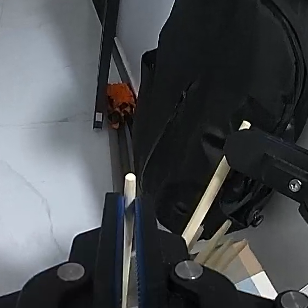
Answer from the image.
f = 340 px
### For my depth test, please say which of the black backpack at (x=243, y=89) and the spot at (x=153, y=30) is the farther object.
Farther: the spot at (x=153, y=30)

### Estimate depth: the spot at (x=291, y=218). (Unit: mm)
The depth is 470 mm.

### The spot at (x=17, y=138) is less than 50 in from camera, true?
yes

